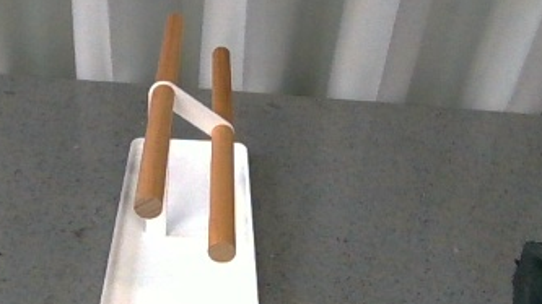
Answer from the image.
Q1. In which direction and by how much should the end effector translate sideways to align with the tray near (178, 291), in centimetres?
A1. 1.3 centimetres left

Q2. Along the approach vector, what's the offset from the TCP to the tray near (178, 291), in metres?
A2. 0.260 metres

